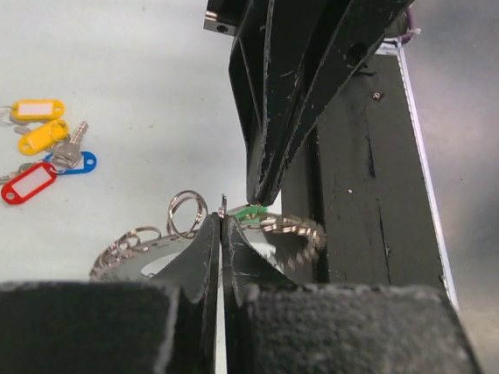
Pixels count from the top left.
For someone standing behind the camera and looking the same way, is the tag located at (30, 183) to their left or right?
left
Which side edge of the image is the tag located at (30, 183) close to, left or right?
left
